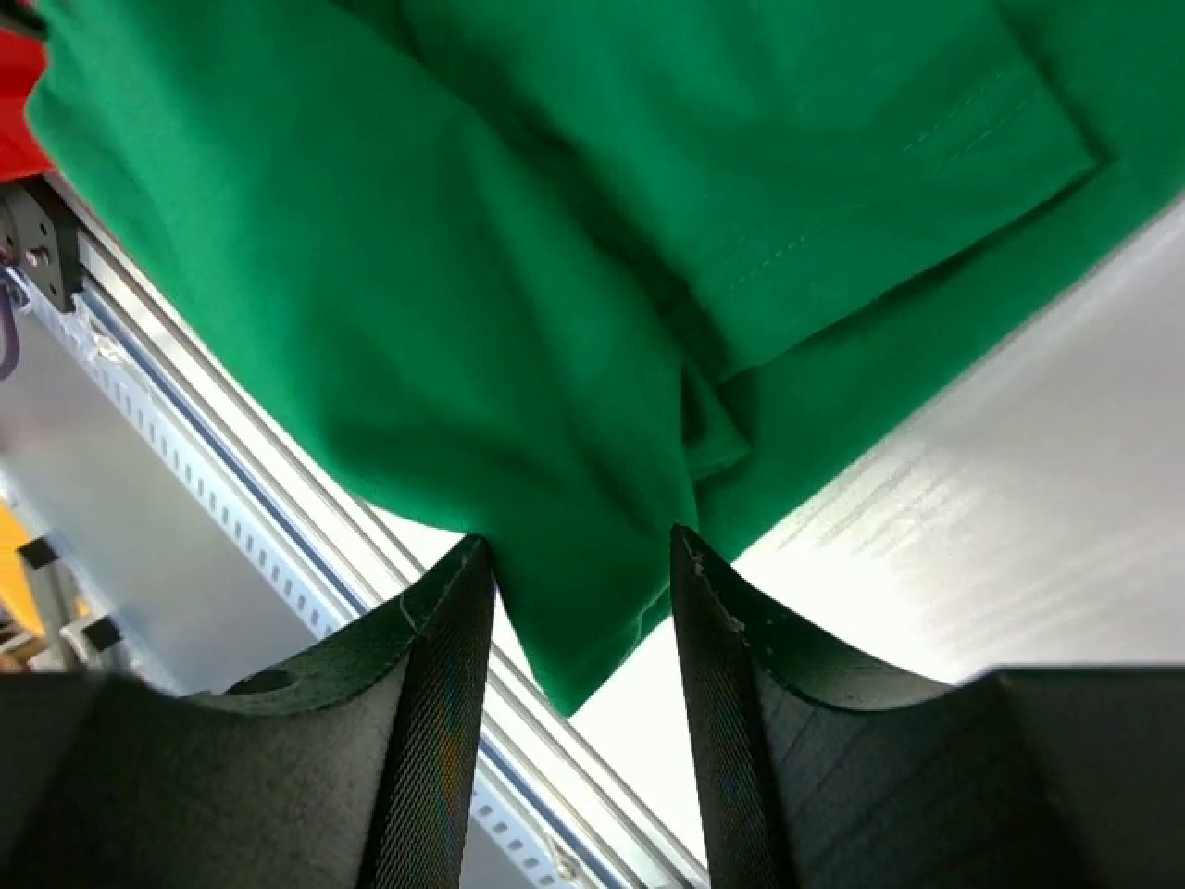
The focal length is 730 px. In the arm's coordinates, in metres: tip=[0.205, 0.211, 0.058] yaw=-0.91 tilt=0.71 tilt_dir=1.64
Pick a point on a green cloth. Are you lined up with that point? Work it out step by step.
Green cloth: pixel (586, 276)
Where the gripper would land if lowered straight down: (579, 547)
Error right in the picture: about -0.013 m
Error up in the picture: about 0.049 m
Picture right, in the arm's axes = (cos(yaw), sin(yaw)) = (cos(-0.91), sin(-0.91)) = (0.614, -0.790)
Picture up, in the arm's axes = (-sin(yaw), cos(yaw)) = (0.790, 0.614)
Move = error right * picture right + error up * picture up = -0.013 * (0.614, -0.790) + 0.049 * (0.790, 0.614) = (0.031, 0.040) m
Target = tip + move = (0.205, 0.211) + (0.031, 0.040) = (0.236, 0.251) m
Length of the move = sqrt(0.031^2 + 0.040^2) = 0.051 m
Lined up (within 0.02 m)? 0.051 >= 0.02, so no
